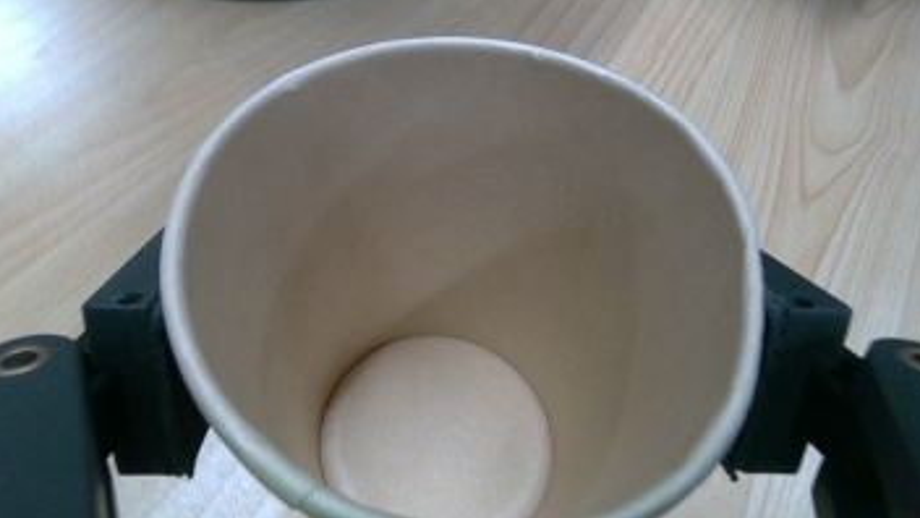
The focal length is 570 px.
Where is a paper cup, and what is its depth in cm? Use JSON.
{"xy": [463, 299], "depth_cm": 14.8}
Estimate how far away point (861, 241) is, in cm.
20.5
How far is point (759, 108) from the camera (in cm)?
23.7
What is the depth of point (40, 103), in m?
0.222
